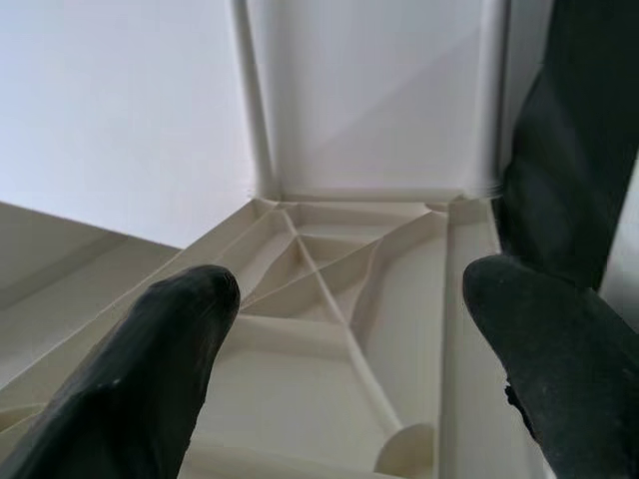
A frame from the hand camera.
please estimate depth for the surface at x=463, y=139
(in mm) About 574 millimeters.
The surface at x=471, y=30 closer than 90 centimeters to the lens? Yes.
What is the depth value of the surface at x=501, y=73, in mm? About 534 millimeters.
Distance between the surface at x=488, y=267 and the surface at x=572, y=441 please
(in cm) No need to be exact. About 4 centimeters.
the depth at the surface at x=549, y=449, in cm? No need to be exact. About 7 centimeters.
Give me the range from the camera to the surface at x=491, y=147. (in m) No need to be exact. About 0.56 meters.
